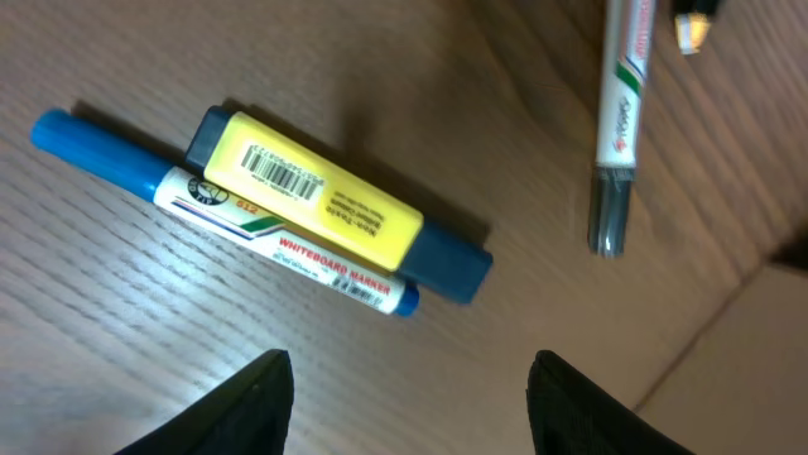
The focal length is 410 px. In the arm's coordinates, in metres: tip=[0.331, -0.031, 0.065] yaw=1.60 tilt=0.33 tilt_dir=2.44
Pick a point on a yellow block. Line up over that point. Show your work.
Yellow block: pixel (316, 200)
Spot straight below the gripper: (367, 282)
Offset right in the picture ≈ -0.018 m
Offset up in the picture ≈ 0.032 m
Picture right, in the arm's axes = (cos(yaw), sin(yaw)) = (cos(1.60), sin(1.60)) = (-0.029, 1.000)
Picture up, in the arm's axes = (-sin(yaw), cos(yaw)) = (-1.000, -0.029)
Move = offset right × picture right + offset up × picture up = -0.018 × (-0.029, 1.000) + 0.032 × (-1.000, -0.029) = (-0.031, -0.019) m
Target = tip + move = (0.331, -0.031) + (-0.031, -0.019) = (0.300, -0.050) m
Length of the move = √((-0.031)² + (-0.019)²) = 0.036 m
Lined up to begin with (within 0.02 m)? 0.036 ≥ 0.02, so no
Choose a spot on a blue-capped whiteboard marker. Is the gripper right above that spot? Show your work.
Blue-capped whiteboard marker: pixel (316, 259)
Spot straight below the gripper: (367, 282)
Offset right in the picture ≈ -0.019 m
Offset up in the picture ≈ 0.010 m
Picture right, in the arm's axes = (cos(yaw), sin(yaw)) = (cos(1.60), sin(1.60)) = (-0.029, 1.000)
Picture up, in the arm's axes = (-sin(yaw), cos(yaw)) = (-1.000, -0.029)
Move = offset right × picture right + offset up × picture up = -0.019 × (-0.029, 1.000) + 0.010 × (-1.000, -0.029) = (-0.009, -0.019) m
Target = tip + move = (0.331, -0.031) + (-0.009, -0.019) = (0.322, -0.050) m
Length of the move = √((-0.009)² + (-0.019)²) = 0.021 m
Lined up (within 0.02 m)? 0.021 ≥ 0.02, so no
